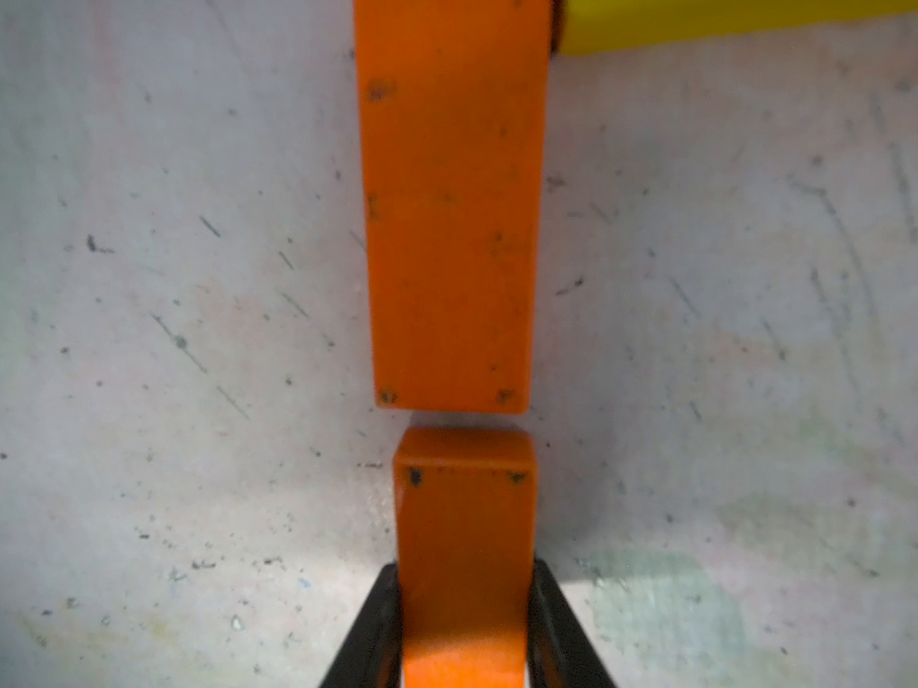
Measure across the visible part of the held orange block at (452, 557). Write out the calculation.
Actual size ~ 2.8 cm
Opposite edges: (398, 557), (533, 557)
Size in the image = 533 - 398 = 135 px
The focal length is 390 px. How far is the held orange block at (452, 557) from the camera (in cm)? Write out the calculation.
Depth = focal length * actual size / size in the image = 390 * 2.8 / 135 = 8.1 cm
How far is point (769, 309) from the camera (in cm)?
7.6
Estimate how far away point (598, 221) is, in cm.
7.5
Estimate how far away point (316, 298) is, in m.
0.086
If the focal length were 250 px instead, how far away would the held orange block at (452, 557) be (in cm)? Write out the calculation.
Depth = focal length * actual size / size in the image = 250 * 2.8 / 135 = 5.2 cm
